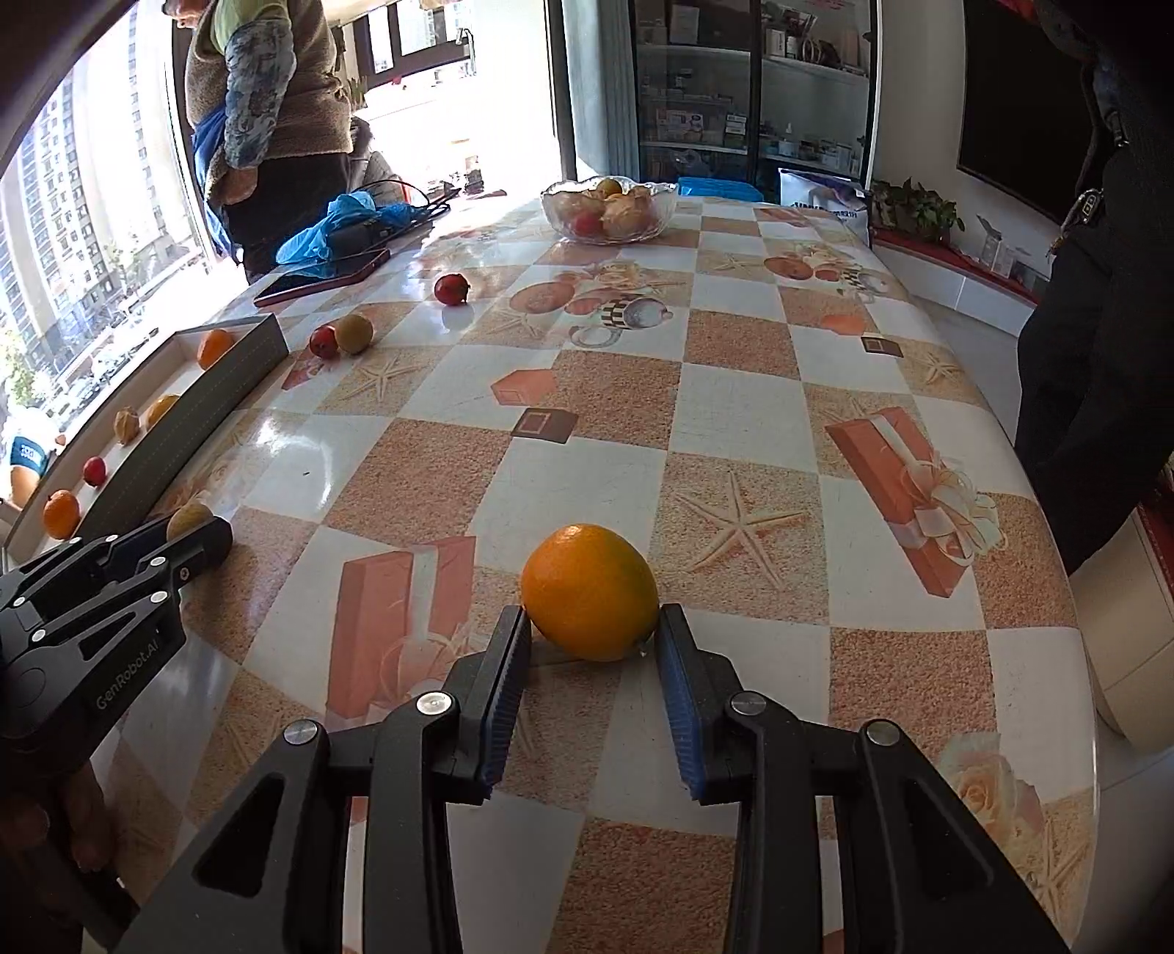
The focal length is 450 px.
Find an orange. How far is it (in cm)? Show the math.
Position in the image: (591, 591)
Edges: (540, 543), (640, 642)
Span in pixels = √((640 - 540)² + (642 - 543)²) = 141 px
Physical span ≈ 3.5 cm
Distance = focal length · physical span / span in pixels = 450 · 3.5 / 141 = 11.2 cm
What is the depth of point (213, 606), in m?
0.13
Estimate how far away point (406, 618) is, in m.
0.13
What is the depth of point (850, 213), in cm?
112.7
